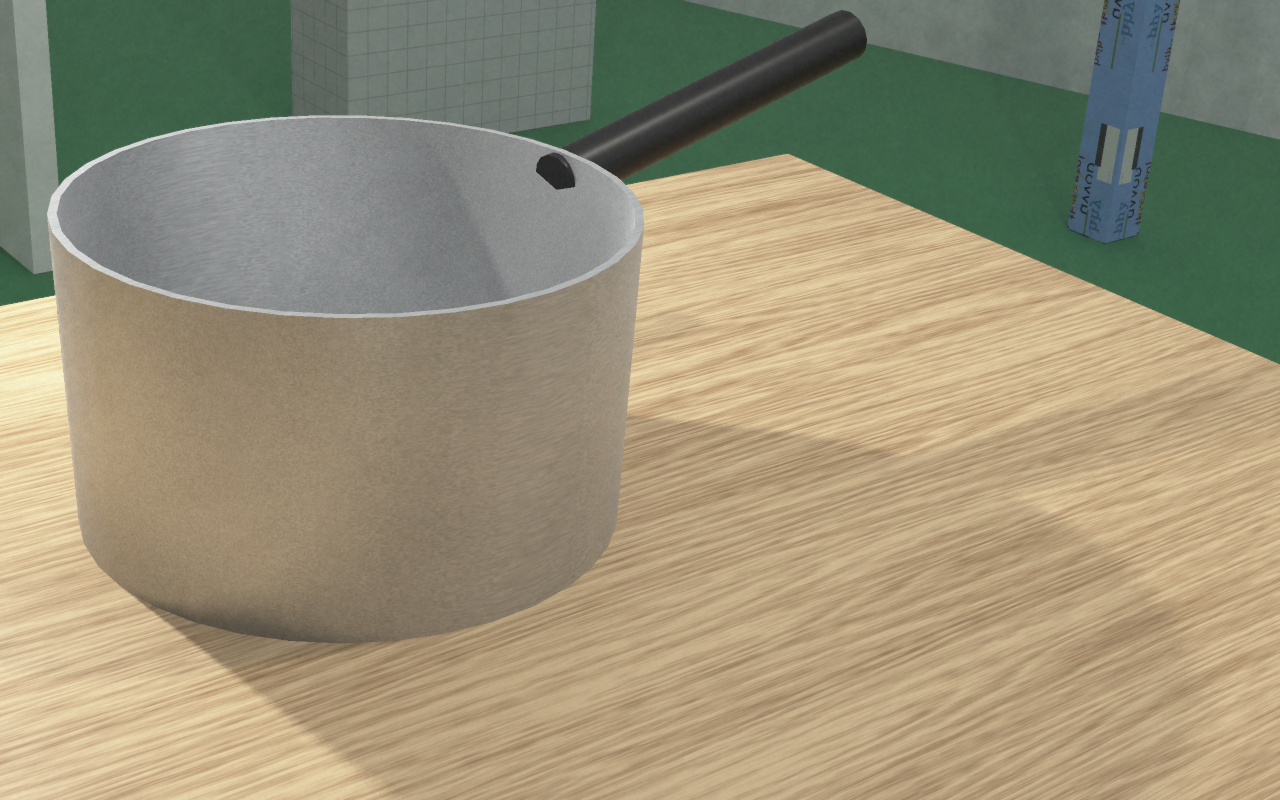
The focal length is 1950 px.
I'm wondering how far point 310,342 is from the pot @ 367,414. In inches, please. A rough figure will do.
1 inch
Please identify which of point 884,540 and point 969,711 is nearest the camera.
Point 969,711
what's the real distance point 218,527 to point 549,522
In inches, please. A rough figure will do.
4 inches
